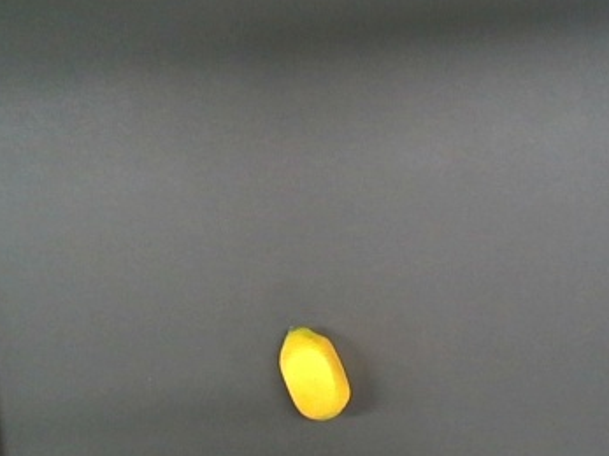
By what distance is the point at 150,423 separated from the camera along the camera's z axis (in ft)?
2.050

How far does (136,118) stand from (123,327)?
181mm

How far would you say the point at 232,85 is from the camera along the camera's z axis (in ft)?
1.944

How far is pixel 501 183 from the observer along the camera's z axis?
566 mm

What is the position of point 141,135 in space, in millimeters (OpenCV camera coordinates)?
(-137, -78, 607)

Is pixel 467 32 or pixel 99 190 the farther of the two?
pixel 99 190

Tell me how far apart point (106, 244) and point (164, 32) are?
0.614 feet

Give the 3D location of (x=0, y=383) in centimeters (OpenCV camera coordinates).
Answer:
(-26.7, 13.8, 64.5)

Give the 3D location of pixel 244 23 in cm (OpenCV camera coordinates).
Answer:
(-4.9, -17.0, 58.8)

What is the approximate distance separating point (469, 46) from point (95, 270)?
1.215ft

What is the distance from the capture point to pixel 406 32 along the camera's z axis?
1.864 ft

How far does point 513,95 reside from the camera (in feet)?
1.836

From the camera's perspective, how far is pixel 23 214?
0.629m

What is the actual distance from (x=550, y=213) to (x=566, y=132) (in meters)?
0.067

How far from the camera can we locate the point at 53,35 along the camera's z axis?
2.009 ft

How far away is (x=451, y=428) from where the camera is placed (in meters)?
0.587

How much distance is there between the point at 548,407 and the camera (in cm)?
57.5

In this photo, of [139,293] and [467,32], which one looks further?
[139,293]

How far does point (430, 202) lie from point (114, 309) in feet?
0.947

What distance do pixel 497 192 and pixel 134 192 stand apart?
0.308 metres
